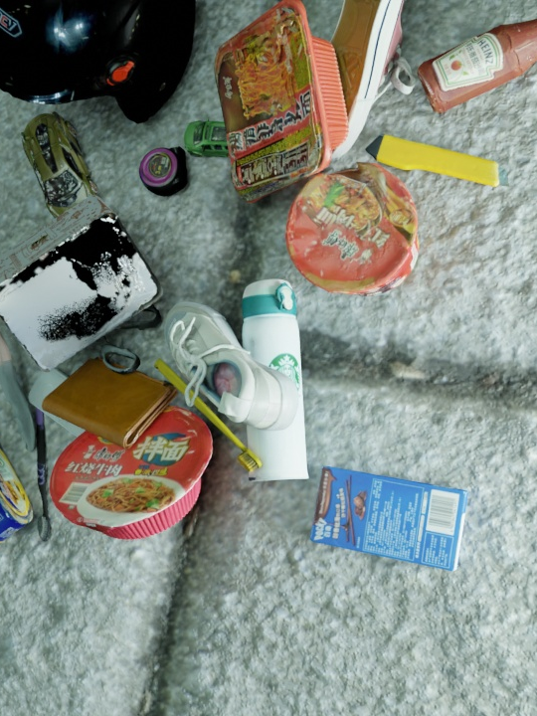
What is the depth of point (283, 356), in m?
0.986
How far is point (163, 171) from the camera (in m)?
1.101
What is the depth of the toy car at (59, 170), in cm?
117.9
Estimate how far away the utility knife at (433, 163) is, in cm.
100.7
